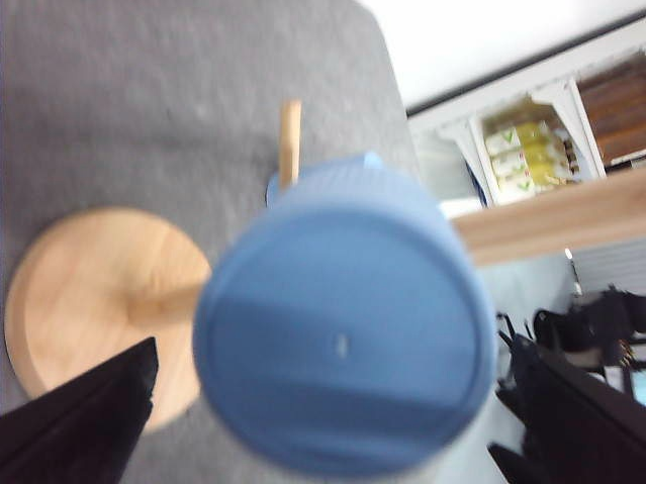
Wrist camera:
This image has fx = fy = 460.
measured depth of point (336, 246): 0.09 m.
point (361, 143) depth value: 0.71 m.
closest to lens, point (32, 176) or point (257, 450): Point (257, 450).
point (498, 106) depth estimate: 1.55 m.
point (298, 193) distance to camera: 0.11 m.
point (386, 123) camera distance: 0.82 m.
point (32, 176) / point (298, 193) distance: 0.26 m.
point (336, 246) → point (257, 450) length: 0.05 m.
